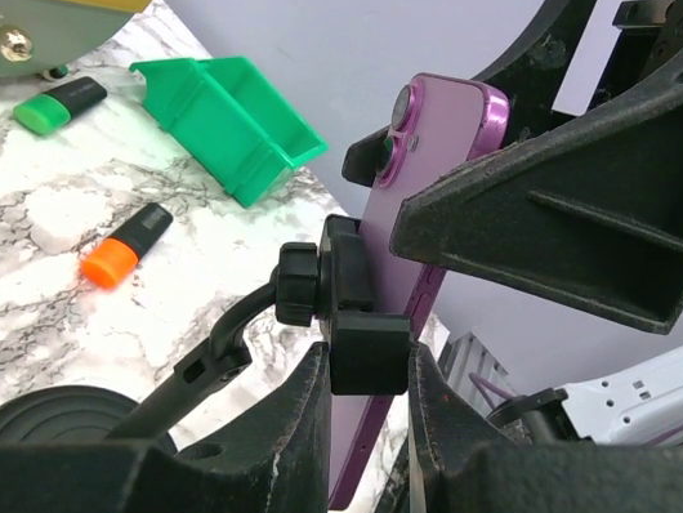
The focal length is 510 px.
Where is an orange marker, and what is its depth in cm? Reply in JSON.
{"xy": [120, 253], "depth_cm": 35.9}
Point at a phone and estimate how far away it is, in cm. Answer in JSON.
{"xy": [449, 123], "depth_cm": 14.2}
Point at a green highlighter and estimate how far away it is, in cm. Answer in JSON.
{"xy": [59, 105], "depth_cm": 40.0}
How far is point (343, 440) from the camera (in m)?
0.180
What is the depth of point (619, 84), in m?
0.195
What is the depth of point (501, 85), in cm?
19.6
